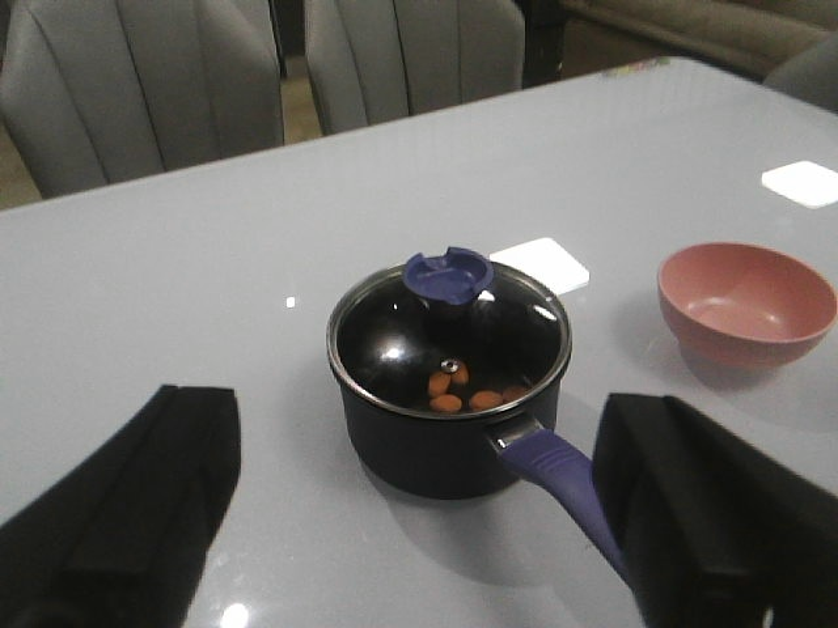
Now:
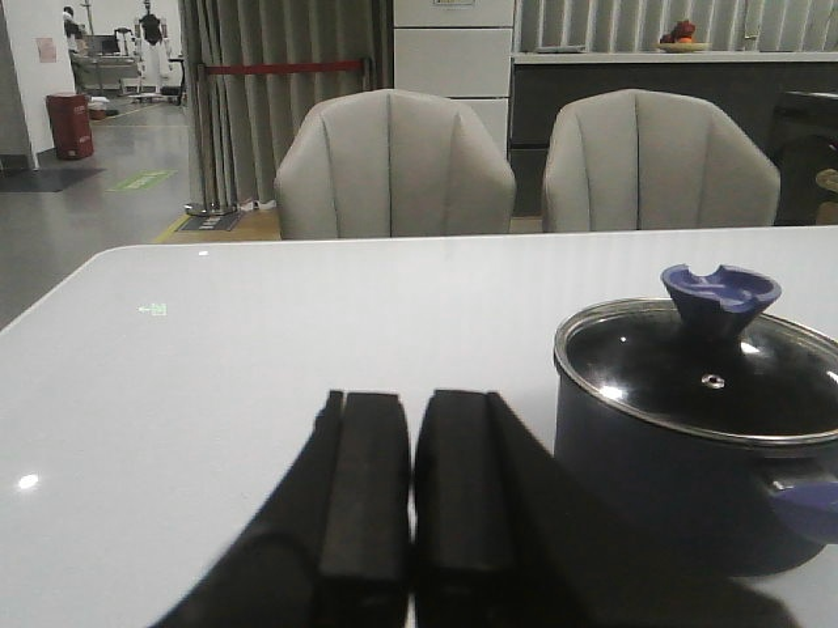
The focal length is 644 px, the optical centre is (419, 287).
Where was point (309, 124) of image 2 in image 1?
[19, 26]
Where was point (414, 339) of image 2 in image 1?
[205, 309]
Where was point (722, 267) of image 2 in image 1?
[449, 248]
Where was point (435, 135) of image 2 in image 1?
[176, 18]
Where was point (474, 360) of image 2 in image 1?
[267, 321]
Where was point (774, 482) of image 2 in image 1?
[499, 440]
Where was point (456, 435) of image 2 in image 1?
on the gripper
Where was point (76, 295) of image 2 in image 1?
out of view
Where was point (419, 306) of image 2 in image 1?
[203, 265]
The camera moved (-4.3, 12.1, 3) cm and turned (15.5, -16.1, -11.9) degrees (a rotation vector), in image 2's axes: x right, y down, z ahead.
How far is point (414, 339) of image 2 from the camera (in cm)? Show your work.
Same point in image 1: (205, 309)
Lens distortion: small
Without the rotation = (205, 309) rotated by (-15.5, 16.1, 11.9) degrees = (371, 457)
Disparity in y = 457 - 339 = 118 px
Pixels from centre = 457 - 287 = 170 px
Depth = (focal length * move down - pixels from centre * move ahead) / disparity = (644 * 12.1 - 170 * 3) / 118 = (7792.4 - 510) / 118 = 7282.4 / 118 = 61.7 cm
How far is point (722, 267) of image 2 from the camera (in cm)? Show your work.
Same point in image 1: (449, 248)
Lens distortion: small
Without the rotation = (449, 248) rotated by (-15.5, 16.1, 11.9) degrees = (630, 455)
Disparity in y = 455 - 267 = 188 px
Pixels from centre = 455 - 287 = 168 px
Depth = (focal length * move down - pixels from centre * move ahead) / disparity = (644 * 12.1 - 168 * 3) / 188 = (7792.4 - 504) / 188 = 7288.4 / 188 = 38.8 cm
